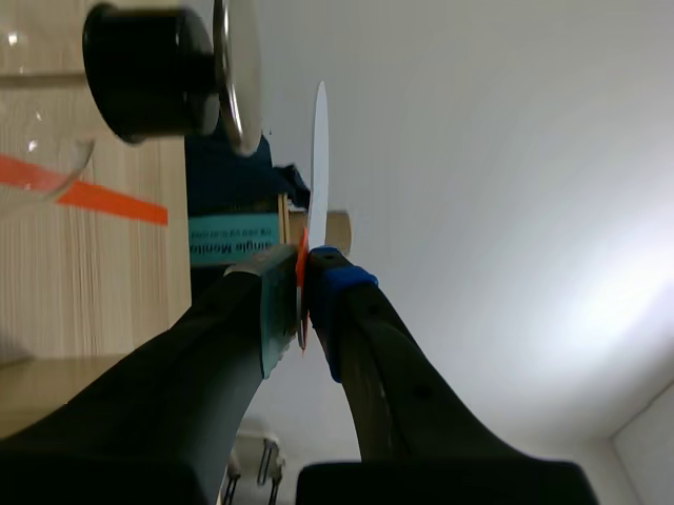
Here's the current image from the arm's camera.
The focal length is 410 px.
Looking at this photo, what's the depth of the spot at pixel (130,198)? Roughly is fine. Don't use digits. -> thirty-six centimetres
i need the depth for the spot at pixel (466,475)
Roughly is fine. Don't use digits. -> four centimetres
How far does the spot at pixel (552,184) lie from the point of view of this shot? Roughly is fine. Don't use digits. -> one hundred thirteen centimetres
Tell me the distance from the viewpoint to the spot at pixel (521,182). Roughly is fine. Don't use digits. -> one hundred twelve centimetres
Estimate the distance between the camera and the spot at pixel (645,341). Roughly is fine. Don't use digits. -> one hundred sixty-five centimetres
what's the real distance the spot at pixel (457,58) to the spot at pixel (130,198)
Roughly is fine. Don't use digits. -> seventy-nine centimetres
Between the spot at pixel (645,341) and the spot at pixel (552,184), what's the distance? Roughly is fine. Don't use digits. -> one hundred centimetres
